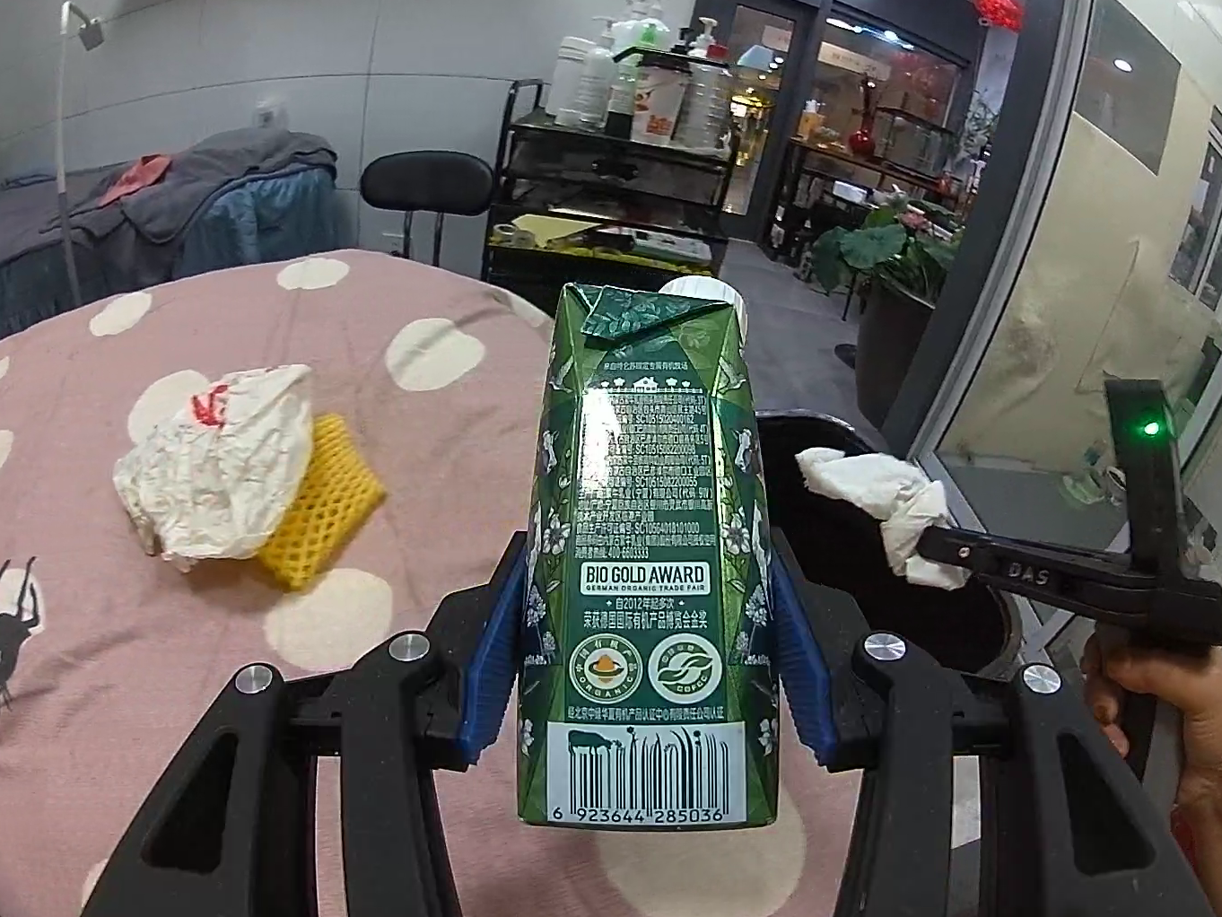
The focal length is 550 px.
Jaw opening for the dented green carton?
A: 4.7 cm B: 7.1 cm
A
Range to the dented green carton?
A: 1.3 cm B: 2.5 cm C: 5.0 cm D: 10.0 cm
D
